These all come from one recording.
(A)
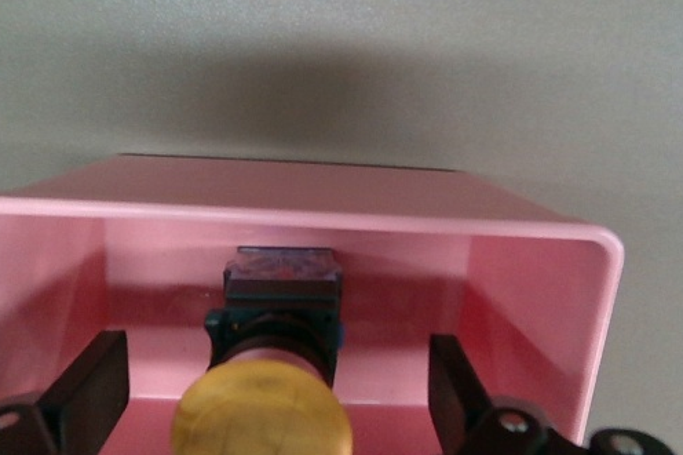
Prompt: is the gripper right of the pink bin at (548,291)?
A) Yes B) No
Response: B

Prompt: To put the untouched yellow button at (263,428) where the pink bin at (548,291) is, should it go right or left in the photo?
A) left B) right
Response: B

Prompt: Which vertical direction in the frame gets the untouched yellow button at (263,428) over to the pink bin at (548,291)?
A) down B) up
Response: B

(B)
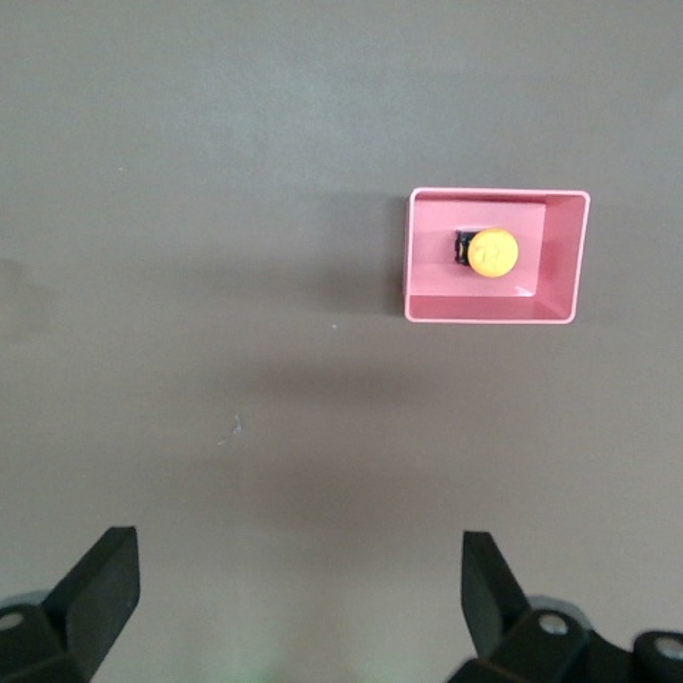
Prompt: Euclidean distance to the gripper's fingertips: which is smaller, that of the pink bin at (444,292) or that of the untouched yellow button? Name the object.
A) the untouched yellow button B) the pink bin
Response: A

